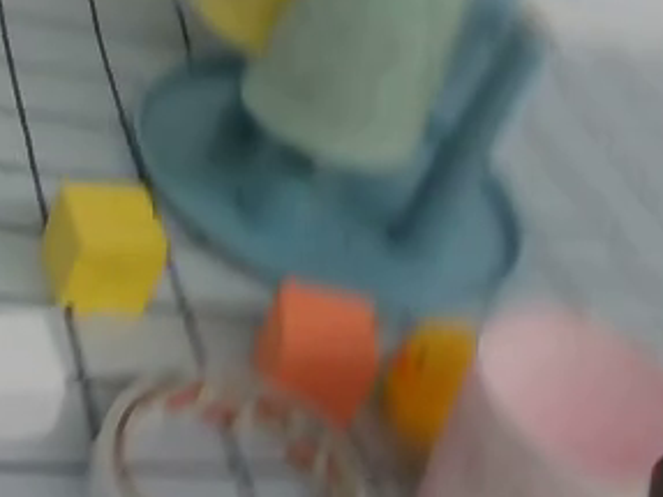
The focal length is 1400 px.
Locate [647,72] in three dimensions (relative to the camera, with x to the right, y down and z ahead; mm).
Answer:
(191, -107, 870)

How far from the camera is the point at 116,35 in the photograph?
67.1 cm

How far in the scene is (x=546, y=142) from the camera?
755mm

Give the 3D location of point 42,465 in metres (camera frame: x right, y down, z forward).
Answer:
(-0.093, 0.070, 0.453)

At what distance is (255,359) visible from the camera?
1.705 feet

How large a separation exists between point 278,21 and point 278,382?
0.497 feet

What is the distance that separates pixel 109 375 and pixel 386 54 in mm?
157

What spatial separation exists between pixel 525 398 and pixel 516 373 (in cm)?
1.3

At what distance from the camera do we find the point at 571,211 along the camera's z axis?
70.5cm

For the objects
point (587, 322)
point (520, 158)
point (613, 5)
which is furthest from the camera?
point (613, 5)

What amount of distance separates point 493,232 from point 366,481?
0.605 feet

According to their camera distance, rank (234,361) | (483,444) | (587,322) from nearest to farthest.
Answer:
(483,444) < (587,322) < (234,361)

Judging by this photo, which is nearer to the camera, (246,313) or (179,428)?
(179,428)

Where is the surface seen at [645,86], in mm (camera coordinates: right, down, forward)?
(186, -97, 854)

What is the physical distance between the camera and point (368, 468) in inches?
19.90

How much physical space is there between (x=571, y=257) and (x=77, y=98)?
9.55 inches

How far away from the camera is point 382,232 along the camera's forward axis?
617 millimetres

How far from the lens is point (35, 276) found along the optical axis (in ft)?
1.708

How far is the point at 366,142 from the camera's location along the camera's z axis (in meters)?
0.544

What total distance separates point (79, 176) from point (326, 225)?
0.356 ft

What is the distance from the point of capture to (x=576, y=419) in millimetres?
495

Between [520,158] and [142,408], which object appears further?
[520,158]

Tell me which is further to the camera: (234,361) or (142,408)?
(234,361)
